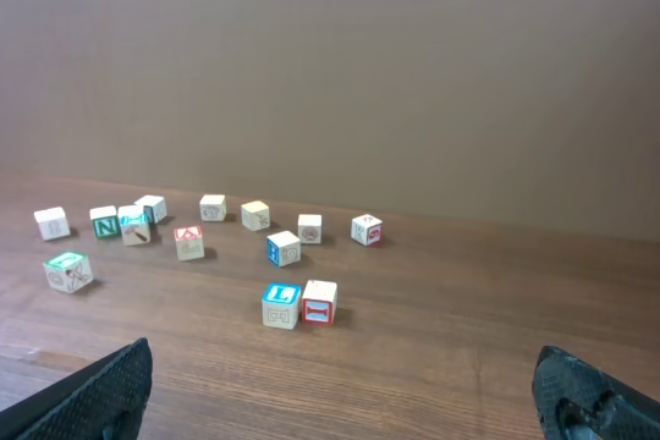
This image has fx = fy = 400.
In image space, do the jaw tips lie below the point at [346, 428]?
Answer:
No
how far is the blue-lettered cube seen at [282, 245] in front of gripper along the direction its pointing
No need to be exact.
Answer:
34 centimeters
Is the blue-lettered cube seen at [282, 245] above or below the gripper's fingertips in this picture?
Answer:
Above
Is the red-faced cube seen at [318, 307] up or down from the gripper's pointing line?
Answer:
Down
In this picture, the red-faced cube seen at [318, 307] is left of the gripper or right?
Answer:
Left
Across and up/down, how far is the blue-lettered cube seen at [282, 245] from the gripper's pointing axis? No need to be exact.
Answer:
Left: 7 centimeters, down: 15 centimeters
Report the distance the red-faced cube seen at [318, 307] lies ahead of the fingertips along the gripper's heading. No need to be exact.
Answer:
24 centimeters
